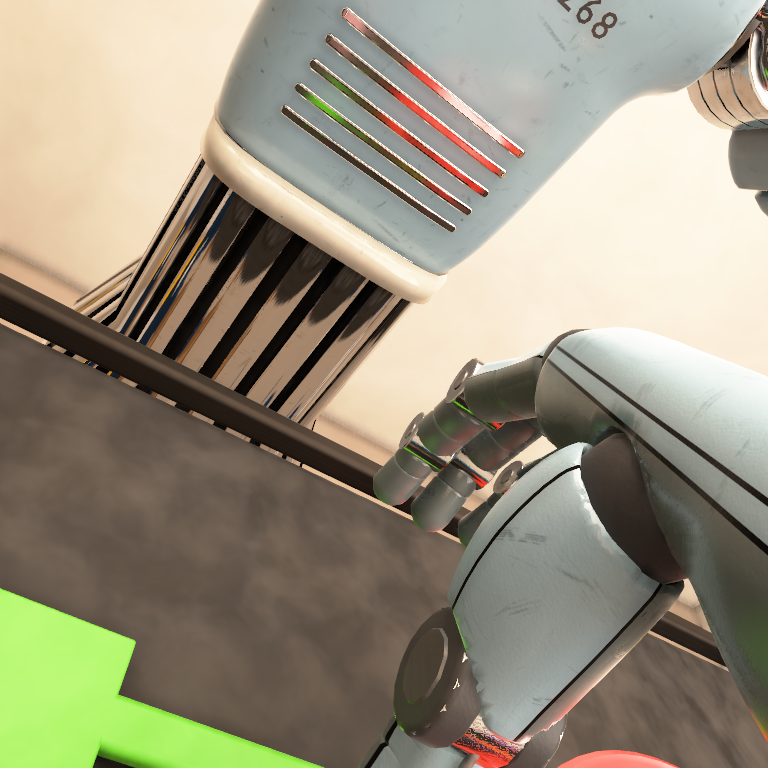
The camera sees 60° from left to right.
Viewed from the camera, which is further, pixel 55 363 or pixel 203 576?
pixel 55 363

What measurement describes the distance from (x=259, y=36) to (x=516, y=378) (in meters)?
0.358

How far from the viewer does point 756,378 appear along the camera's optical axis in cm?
9.8

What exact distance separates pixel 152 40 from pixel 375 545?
4.247ft

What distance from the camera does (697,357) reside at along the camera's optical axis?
112 millimetres

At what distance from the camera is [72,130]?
1.443 meters

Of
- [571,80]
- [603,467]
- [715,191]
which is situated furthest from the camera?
[715,191]

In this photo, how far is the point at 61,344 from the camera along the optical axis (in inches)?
15.42

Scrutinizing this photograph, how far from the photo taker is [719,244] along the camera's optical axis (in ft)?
5.490

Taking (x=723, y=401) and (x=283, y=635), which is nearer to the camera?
(x=723, y=401)

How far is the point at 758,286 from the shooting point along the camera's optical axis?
5.744 feet

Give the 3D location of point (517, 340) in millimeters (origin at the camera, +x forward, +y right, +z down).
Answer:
(1818, 364, -119)

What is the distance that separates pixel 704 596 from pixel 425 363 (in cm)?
177.5

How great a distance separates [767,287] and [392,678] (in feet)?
5.771

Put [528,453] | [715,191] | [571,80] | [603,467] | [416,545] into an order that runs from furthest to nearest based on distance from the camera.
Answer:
[528,453], [715,191], [416,545], [571,80], [603,467]

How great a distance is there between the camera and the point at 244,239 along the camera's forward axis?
511mm

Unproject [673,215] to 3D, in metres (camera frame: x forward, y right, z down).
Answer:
(1.622, 0.704, -0.410)

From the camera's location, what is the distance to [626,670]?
1.713 ft

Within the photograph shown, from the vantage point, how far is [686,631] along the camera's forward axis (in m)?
0.599

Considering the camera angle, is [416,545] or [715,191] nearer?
[416,545]

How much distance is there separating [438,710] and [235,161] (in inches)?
16.38

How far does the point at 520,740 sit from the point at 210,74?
1509 mm

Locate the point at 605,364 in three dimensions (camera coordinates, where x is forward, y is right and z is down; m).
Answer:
(0.123, 0.041, -0.004)
